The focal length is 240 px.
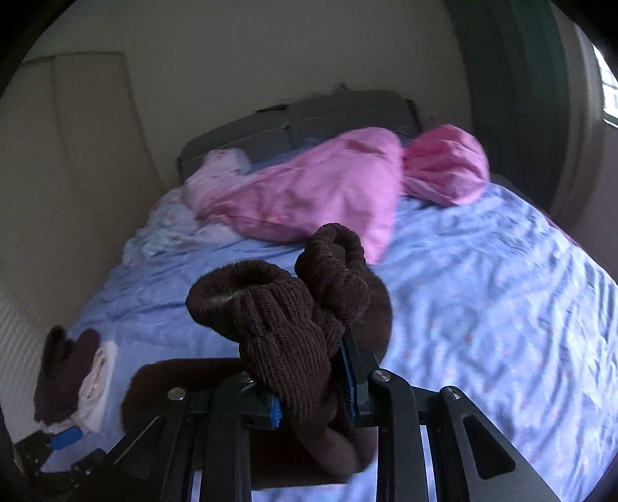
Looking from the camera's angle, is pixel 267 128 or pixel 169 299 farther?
pixel 267 128

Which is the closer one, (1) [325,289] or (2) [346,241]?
(1) [325,289]

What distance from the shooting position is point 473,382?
0.765ft

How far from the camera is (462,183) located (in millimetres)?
511

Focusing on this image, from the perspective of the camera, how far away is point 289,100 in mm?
1545

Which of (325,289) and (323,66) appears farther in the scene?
(323,66)

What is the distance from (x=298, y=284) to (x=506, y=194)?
795 mm

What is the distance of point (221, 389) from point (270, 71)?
2.070 meters

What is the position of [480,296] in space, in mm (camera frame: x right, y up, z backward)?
(283, -52, -328)

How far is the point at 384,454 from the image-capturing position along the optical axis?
47 millimetres

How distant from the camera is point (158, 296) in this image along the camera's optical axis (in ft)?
1.678

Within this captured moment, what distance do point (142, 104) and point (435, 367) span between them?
8.764 feet

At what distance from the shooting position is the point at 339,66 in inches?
53.80

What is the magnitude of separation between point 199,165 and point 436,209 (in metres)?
1.680

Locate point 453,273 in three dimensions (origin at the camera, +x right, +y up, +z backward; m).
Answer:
(0.258, -0.014, -0.382)

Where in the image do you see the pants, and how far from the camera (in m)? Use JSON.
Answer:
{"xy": [286, 328], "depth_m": 0.088}

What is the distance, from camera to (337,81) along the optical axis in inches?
56.86

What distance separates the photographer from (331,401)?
94 millimetres
